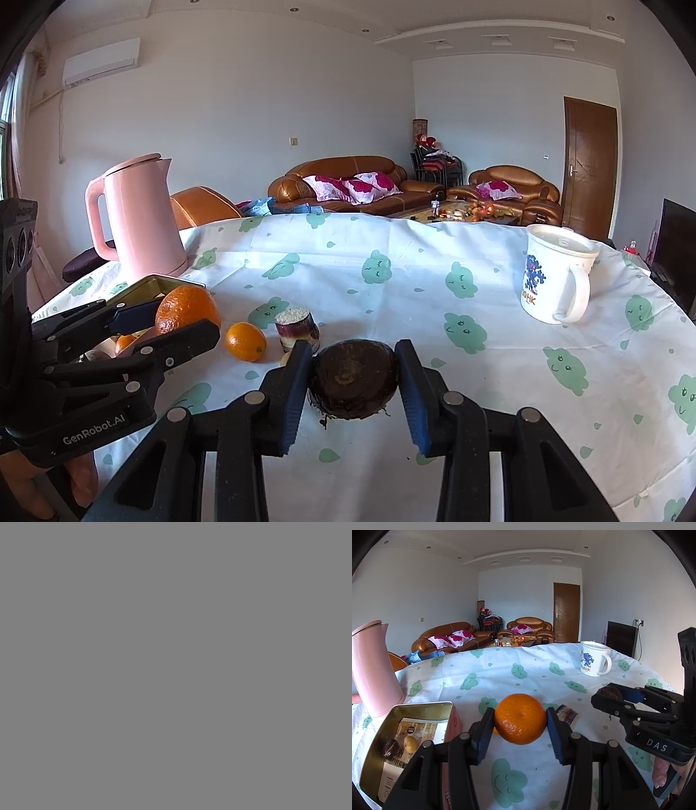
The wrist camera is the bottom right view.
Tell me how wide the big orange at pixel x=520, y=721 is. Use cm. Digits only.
4.4
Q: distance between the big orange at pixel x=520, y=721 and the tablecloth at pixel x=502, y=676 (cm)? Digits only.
27.6
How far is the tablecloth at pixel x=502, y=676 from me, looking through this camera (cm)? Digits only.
36.7
